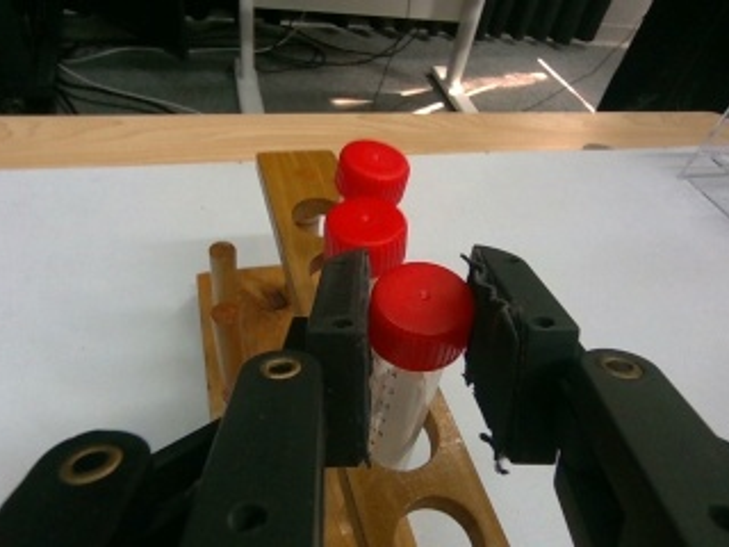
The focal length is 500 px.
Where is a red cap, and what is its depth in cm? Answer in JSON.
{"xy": [422, 301], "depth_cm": 9.2}
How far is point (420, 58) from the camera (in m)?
2.009
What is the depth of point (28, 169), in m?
0.305
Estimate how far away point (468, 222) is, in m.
0.345
